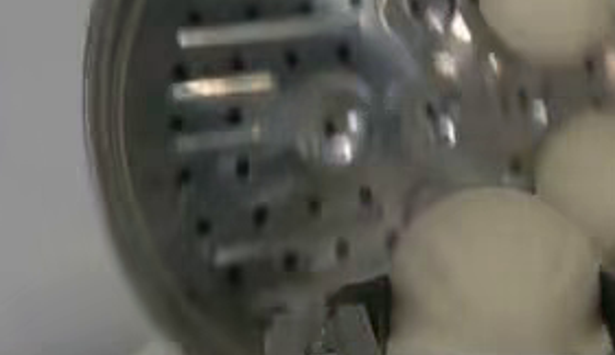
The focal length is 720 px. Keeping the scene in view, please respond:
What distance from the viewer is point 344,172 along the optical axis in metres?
0.348

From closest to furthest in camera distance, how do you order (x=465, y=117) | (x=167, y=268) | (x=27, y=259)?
(x=167, y=268) → (x=465, y=117) → (x=27, y=259)

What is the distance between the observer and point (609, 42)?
1.213 ft

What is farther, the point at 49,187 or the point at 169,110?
the point at 49,187

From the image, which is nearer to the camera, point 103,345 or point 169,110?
point 169,110

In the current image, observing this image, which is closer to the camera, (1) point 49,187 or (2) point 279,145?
(2) point 279,145

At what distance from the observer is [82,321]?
0.472 meters

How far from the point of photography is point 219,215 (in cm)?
33.9

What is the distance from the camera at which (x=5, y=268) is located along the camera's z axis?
46.6cm

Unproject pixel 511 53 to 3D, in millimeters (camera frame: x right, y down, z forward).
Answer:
(105, -64, 360)

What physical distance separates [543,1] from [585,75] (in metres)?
0.067

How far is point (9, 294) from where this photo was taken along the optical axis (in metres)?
0.467

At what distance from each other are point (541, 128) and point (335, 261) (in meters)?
0.126

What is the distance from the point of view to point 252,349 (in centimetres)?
34.3

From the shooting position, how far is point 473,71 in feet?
1.175

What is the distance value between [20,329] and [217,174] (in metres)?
0.199

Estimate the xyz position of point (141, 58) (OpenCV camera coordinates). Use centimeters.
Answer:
(-7.0, -5.2, 33.1)

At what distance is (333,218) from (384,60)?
0.261 ft

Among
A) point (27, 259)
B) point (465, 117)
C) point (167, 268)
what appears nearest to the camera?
point (167, 268)

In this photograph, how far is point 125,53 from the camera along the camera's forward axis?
321 mm

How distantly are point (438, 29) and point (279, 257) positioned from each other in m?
0.135

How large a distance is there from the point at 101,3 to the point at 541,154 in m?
0.214

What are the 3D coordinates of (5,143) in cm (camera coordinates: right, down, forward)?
(-17.1, -2.1, 46.6)
